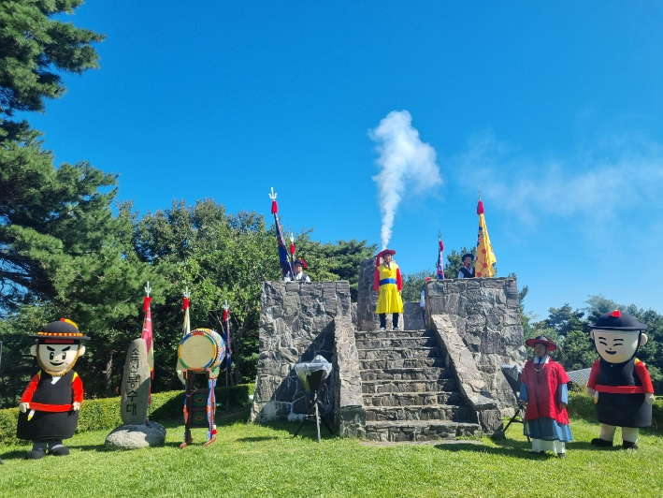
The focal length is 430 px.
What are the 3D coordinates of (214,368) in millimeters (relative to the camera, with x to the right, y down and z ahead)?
(-1975, 2015, 7209)

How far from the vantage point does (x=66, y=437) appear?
709 cm

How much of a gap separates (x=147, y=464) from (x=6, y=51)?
1156 cm

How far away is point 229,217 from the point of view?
28.3 m

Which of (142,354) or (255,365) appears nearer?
(142,354)

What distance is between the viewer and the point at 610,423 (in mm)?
6485

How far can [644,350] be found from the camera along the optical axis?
2391cm

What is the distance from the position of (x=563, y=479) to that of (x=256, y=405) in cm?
653

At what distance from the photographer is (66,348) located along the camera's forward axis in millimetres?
7226

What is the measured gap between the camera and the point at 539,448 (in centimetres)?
600

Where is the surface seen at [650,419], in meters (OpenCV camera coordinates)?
(4.76, 2.54, 6.37)

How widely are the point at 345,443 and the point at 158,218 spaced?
20.3 m

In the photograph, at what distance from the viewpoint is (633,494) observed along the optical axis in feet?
14.5

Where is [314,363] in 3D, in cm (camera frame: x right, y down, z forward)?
(-29, 201, 747)

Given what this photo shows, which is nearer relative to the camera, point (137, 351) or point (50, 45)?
point (137, 351)

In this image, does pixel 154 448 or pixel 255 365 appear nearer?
pixel 154 448

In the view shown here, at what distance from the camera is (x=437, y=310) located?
10276 millimetres

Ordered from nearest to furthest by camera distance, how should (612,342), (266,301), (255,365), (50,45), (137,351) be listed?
(612,342) < (137,351) < (266,301) < (50,45) < (255,365)

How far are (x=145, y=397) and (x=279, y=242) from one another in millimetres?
5430

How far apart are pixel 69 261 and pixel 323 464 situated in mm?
9396

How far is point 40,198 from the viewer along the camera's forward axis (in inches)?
464

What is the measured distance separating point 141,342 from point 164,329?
12.9 meters

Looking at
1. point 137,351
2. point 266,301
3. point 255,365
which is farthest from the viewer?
point 255,365
